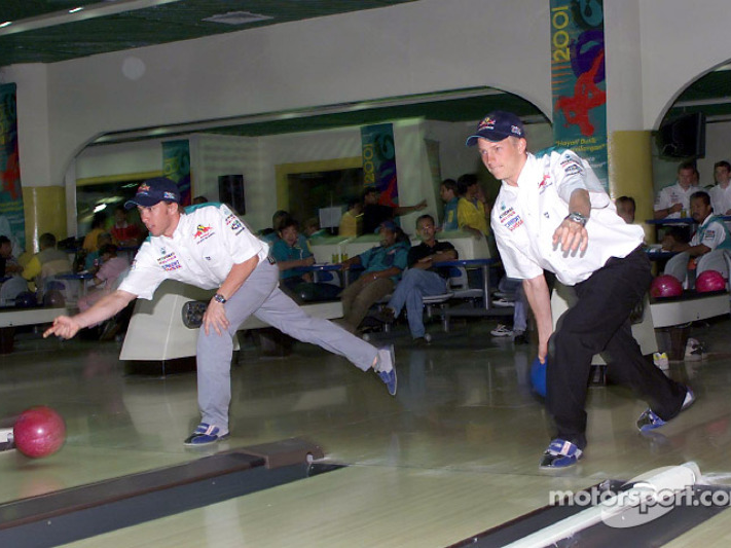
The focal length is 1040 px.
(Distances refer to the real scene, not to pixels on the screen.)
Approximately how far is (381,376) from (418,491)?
1.98m

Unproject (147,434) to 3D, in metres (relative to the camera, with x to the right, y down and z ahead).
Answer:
(-1.10, 0.81, 5.22)

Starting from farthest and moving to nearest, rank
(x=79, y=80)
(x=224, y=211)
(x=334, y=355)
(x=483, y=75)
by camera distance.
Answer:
(x=79, y=80) → (x=483, y=75) → (x=334, y=355) → (x=224, y=211)

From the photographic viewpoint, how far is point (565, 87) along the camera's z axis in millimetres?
9604

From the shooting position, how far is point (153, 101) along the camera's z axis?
42.0ft

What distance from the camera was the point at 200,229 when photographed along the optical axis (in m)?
4.72

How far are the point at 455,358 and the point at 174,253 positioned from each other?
358 cm

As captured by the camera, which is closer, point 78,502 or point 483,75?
point 78,502

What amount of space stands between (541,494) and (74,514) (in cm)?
157

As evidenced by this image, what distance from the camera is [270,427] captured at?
17.2 feet

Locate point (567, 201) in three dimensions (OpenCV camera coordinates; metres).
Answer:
(0.71, -0.26, 3.67)

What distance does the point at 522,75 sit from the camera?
10.2 metres

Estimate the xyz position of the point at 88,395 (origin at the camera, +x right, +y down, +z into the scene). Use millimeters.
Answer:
(-1817, 797, 6810)

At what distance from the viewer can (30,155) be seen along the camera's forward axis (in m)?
13.9

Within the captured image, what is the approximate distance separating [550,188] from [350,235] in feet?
30.1

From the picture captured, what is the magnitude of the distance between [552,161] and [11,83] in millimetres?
11617

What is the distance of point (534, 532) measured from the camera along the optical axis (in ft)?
9.52

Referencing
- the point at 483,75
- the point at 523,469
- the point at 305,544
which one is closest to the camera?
the point at 305,544

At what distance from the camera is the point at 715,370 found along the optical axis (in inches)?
254

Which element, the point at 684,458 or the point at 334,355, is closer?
the point at 684,458

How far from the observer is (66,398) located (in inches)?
264

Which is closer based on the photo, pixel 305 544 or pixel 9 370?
pixel 305 544

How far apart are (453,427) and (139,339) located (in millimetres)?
3382
